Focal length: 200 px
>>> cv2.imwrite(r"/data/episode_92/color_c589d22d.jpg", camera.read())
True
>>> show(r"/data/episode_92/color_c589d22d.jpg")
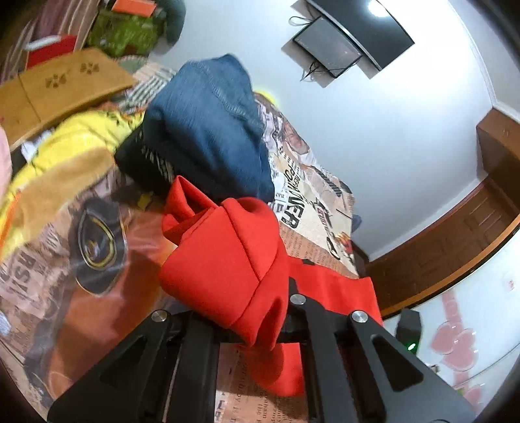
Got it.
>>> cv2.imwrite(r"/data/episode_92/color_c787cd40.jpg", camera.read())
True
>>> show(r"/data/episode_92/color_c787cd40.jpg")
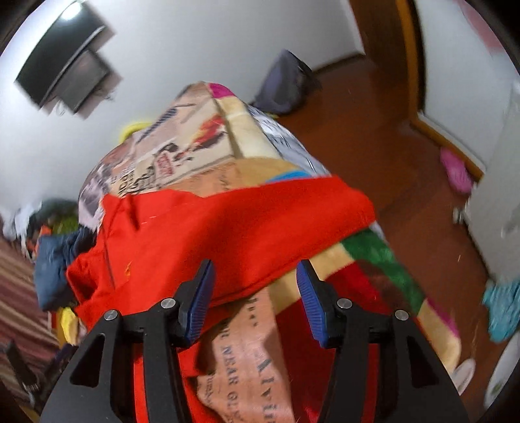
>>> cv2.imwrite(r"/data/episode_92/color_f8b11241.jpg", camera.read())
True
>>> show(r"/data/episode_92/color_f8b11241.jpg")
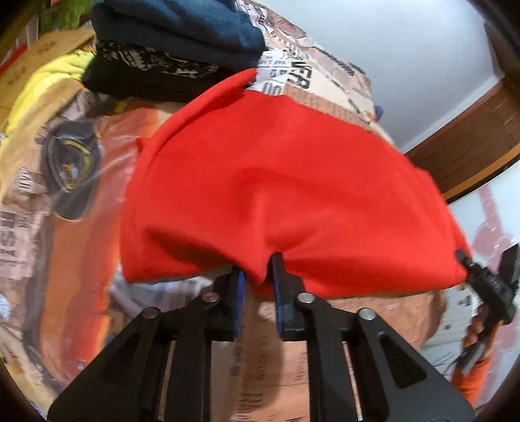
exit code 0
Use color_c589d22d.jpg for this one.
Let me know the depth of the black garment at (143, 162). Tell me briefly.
About 27.3 cm from the camera.
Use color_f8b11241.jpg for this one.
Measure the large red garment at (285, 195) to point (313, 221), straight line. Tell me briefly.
Estimated: 2.9 cm.
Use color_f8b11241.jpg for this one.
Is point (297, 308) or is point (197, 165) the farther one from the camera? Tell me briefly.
Point (197, 165) is farther.
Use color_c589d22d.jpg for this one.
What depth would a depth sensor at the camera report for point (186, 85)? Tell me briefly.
About 20.3 cm from the camera.
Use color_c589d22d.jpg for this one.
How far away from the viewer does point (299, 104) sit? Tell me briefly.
Roughly 127.5 cm from the viewpoint.
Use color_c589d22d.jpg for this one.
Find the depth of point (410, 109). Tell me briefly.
110.1 cm or so.
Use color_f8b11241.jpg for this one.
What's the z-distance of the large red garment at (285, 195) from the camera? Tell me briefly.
Roughly 15.2 cm from the viewpoint.
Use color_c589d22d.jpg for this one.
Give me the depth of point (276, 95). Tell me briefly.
I'd estimate 125.1 cm.
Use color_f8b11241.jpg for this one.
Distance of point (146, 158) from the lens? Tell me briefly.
13.3 cm, roughly.
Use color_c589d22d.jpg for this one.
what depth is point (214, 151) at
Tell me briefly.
Roughly 23.5 cm.
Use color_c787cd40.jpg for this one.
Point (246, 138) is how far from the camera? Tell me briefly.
Roughly 45.9 cm.
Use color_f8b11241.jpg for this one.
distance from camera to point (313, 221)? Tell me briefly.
14.4 cm or so.
